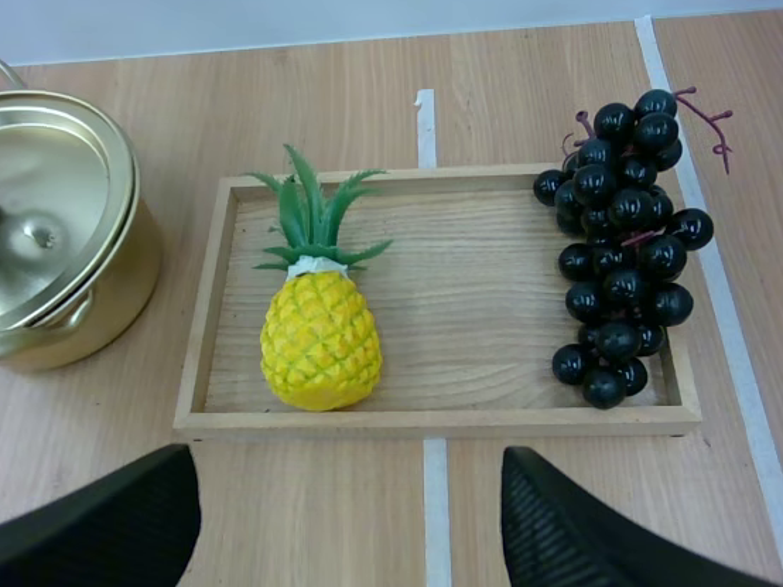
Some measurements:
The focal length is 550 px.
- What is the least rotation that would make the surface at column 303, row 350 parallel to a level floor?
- about 16 degrees
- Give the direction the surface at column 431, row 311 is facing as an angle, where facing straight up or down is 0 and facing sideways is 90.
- about 0 degrees
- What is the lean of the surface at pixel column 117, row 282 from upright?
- about 16 degrees
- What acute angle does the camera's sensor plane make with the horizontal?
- about 28 degrees
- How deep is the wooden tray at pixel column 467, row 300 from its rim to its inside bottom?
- about 0.016m
